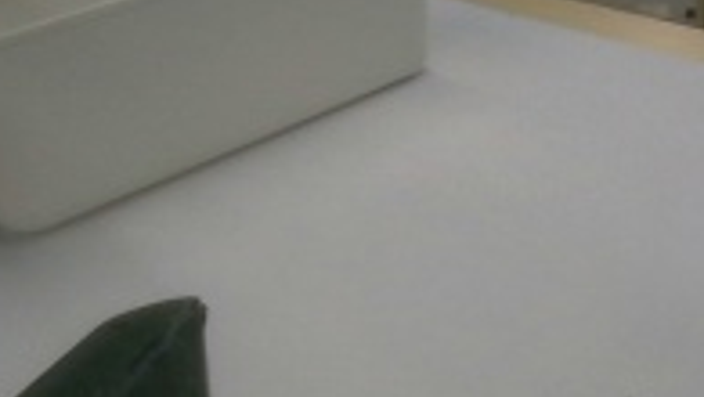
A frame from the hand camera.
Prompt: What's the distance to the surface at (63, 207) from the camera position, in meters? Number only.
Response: 0.385

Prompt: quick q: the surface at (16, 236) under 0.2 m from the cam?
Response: No.

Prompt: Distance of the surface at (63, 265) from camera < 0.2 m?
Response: No.

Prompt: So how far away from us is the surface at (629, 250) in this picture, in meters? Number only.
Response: 0.312

